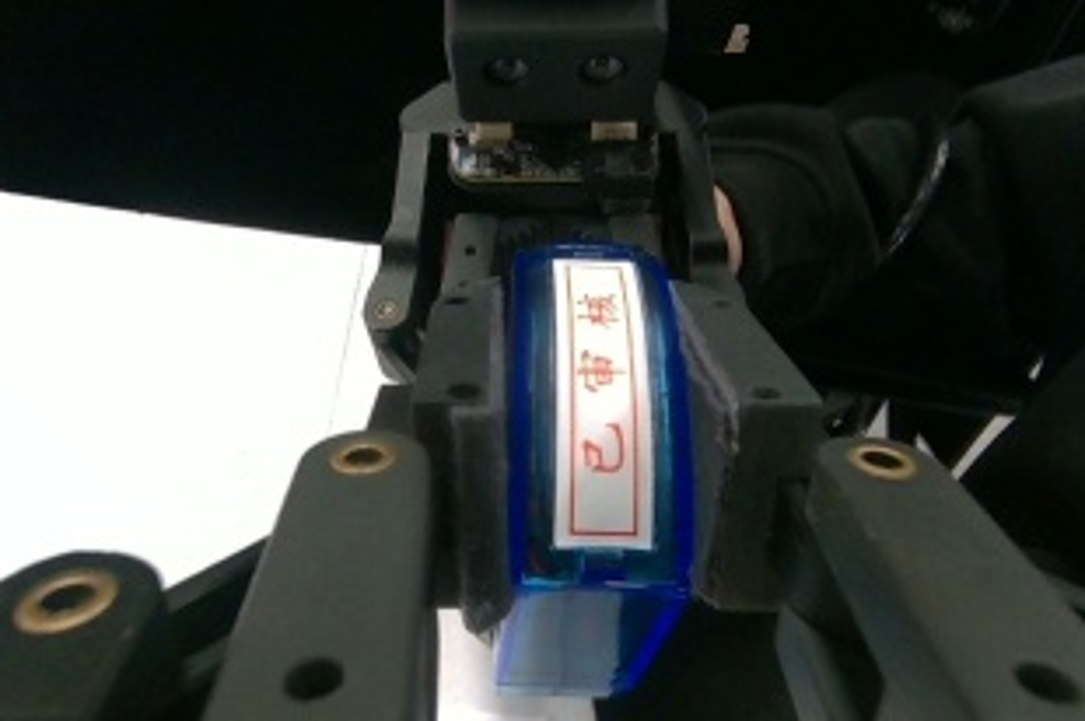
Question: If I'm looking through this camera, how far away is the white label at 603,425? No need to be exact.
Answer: 10 cm.

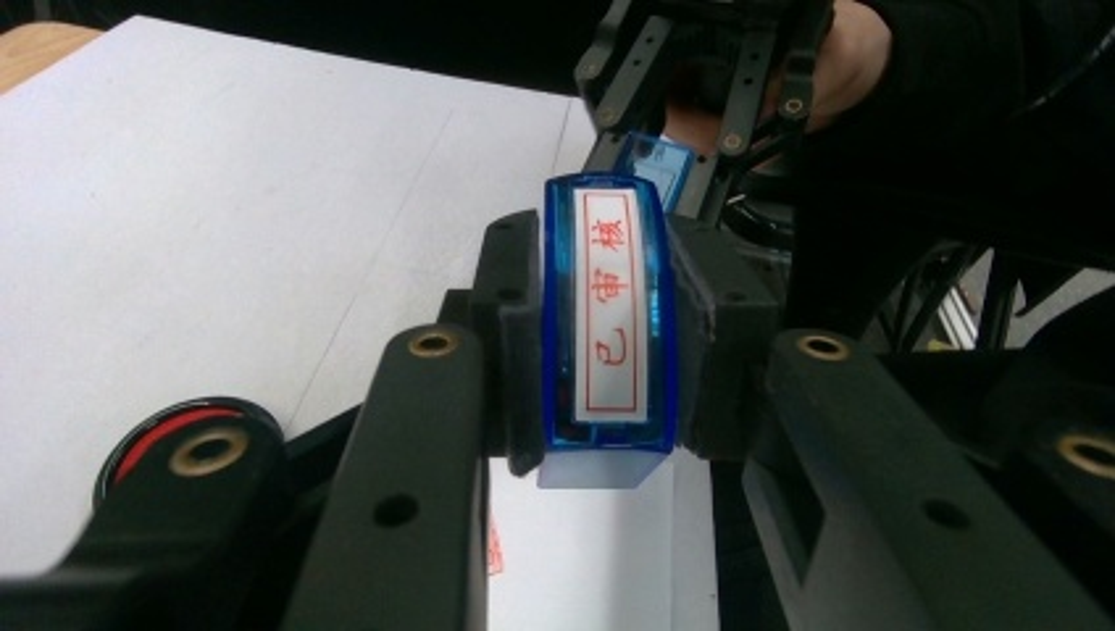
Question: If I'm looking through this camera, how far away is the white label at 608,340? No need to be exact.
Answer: 10 cm.

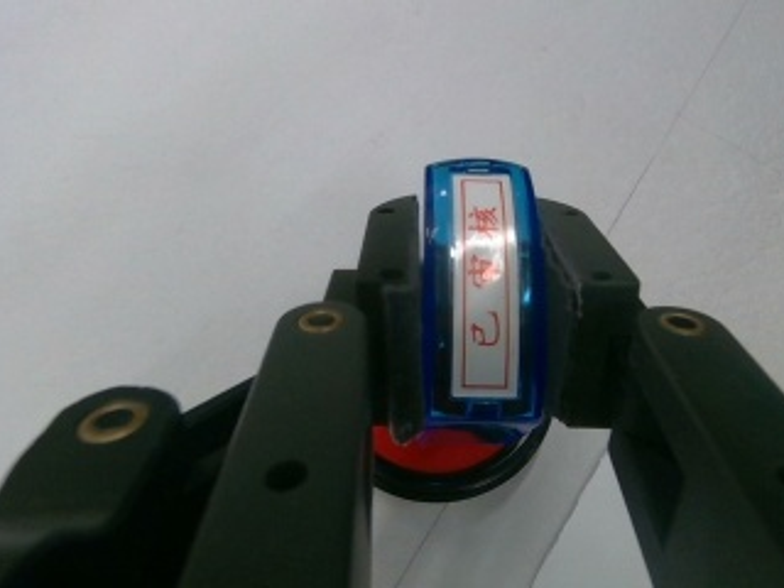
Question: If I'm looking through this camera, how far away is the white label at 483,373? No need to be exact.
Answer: 10 cm.

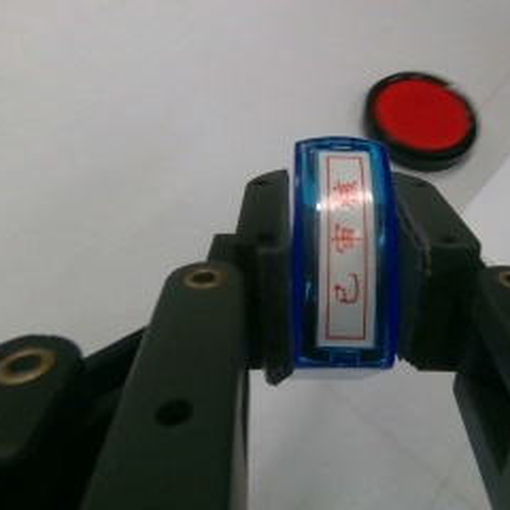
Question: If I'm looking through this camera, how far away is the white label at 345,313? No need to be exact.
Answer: 10 cm.

